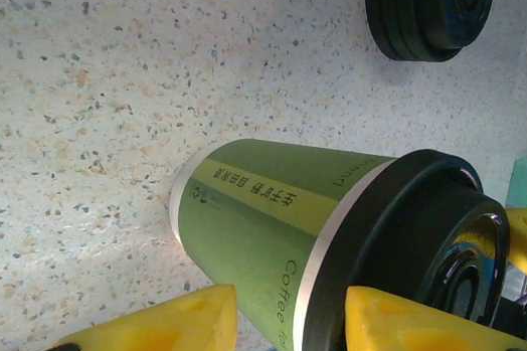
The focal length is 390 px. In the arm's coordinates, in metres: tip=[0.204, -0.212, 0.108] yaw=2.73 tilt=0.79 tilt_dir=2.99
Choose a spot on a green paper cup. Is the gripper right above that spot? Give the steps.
Green paper cup: at (265, 214)
Going straight down, the gripper lands at: (123, 195)
Gap right in the picture ≈ 0.017 m
Gap up in the picture ≈ 0.009 m, after correcting for the viewing angle (in raw pixels, the point is below the landing spot)
Picture right, in the arm's axes = (cos(yaw), sin(yaw)) = (cos(2.73), sin(2.73)) = (-0.916, 0.400)
Picture up, in the arm's axes = (-sin(yaw), cos(yaw)) = (-0.400, -0.916)
Move = gap right * picture right + gap up * picture up = 0.017 * (-0.916, 0.400) + 0.009 * (-0.400, -0.916) = (-0.019, -0.001) m
Target = tip + move = (0.204, -0.212) + (-0.019, -0.001) = (0.185, -0.213) m
Length of the move = sqrt((-0.019)^2 + (-0.001)^2) = 0.019 m
Lined up (within 0.02 m)? 0.019 < 0.02, so yes
